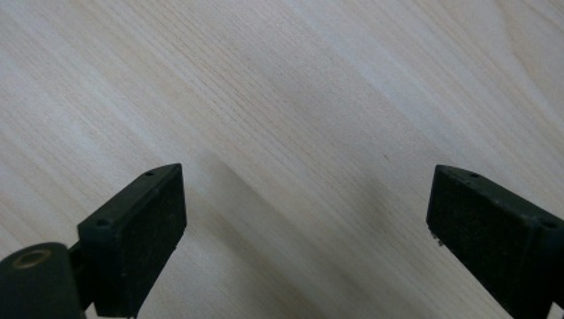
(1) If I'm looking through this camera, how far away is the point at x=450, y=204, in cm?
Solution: It's 8.3 centimeters away.
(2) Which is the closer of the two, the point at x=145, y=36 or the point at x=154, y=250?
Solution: Going with the point at x=154, y=250.
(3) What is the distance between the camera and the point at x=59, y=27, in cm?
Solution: Depth: 11.9 centimeters.
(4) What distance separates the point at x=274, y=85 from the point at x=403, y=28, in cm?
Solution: Around 6.0 centimeters, point to point.
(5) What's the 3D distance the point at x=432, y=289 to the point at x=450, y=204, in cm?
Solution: Approximately 5.5 centimeters.
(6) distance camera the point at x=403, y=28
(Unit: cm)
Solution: 12.2 centimeters from the camera.
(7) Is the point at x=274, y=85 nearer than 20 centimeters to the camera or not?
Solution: Yes
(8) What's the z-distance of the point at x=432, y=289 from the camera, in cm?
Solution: The point at x=432, y=289 sits about 11.7 centimeters away.
